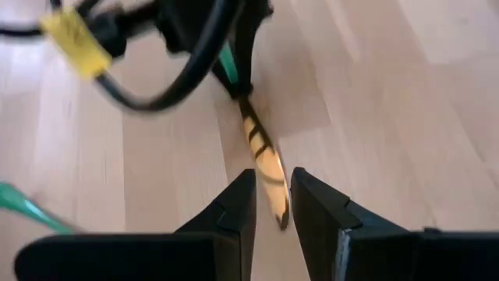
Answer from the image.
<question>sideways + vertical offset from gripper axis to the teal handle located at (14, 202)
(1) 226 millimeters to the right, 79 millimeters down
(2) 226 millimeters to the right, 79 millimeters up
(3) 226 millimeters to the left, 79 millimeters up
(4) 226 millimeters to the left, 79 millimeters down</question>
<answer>(4) 226 millimeters to the left, 79 millimeters down</answer>
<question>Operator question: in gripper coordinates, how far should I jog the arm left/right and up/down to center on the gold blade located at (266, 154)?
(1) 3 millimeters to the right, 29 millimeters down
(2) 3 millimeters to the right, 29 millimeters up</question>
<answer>(1) 3 millimeters to the right, 29 millimeters down</answer>
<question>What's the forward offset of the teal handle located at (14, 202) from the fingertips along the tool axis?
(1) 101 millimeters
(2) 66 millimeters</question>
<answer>(1) 101 millimeters</answer>
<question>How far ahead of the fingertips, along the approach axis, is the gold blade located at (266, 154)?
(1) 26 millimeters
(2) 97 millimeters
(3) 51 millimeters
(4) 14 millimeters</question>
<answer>(2) 97 millimeters</answer>
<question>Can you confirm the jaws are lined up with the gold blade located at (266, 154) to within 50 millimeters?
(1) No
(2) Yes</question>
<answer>(2) Yes</answer>
